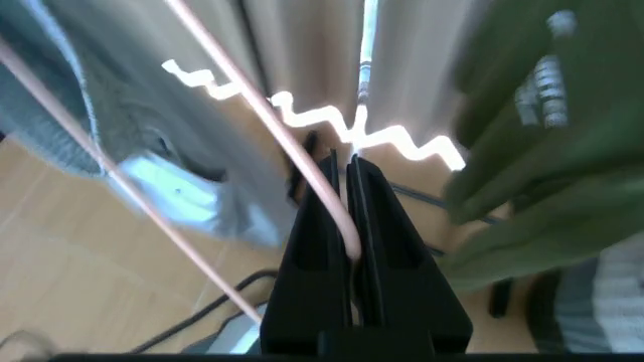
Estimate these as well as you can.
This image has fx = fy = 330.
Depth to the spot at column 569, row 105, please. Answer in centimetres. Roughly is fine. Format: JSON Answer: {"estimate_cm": 30}
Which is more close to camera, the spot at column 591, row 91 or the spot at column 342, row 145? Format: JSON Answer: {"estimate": "spot at column 591, row 91"}
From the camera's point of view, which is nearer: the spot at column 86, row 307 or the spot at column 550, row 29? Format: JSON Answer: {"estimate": "spot at column 550, row 29"}
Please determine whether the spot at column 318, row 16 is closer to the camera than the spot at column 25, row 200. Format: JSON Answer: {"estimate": true}
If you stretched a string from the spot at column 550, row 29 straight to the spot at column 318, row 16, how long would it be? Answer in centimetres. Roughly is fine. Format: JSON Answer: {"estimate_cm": 52}
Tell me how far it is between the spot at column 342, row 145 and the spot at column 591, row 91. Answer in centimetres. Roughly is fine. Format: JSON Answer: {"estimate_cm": 89}
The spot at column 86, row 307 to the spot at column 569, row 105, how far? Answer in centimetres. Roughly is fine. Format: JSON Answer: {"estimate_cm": 132}
